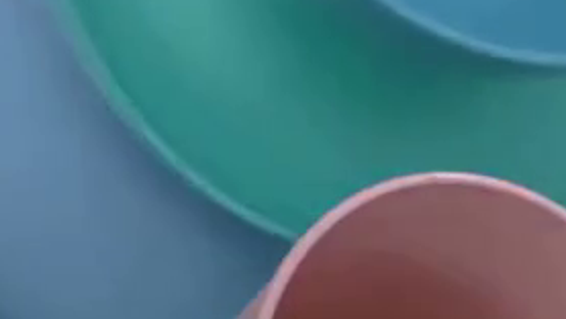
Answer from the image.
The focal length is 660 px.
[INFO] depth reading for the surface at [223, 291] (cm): 22.6
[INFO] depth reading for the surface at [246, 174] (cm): 22.4
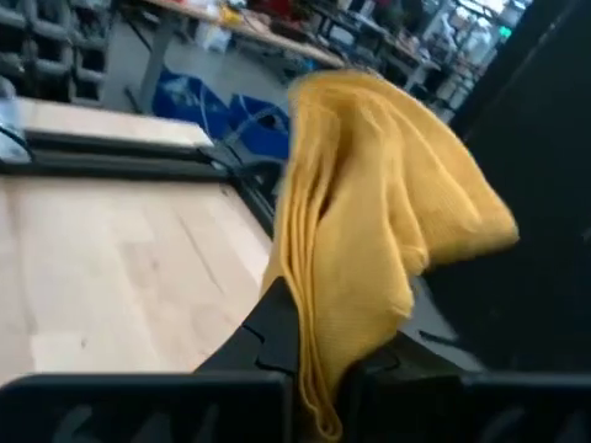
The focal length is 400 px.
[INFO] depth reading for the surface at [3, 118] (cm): 41.1
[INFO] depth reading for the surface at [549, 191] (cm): 187.2
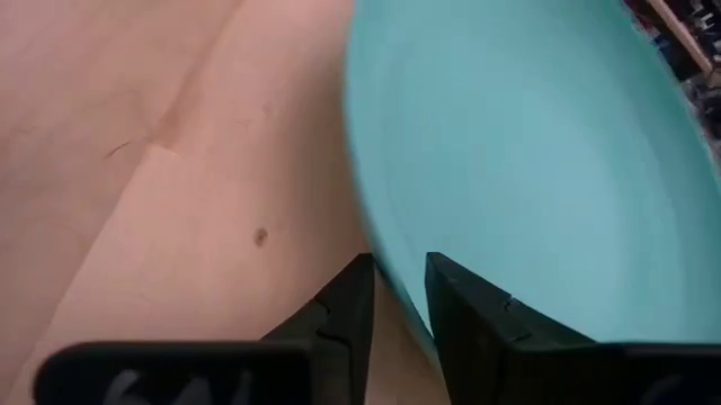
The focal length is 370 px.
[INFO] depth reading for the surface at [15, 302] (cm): 7.1
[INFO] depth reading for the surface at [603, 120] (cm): 18.4
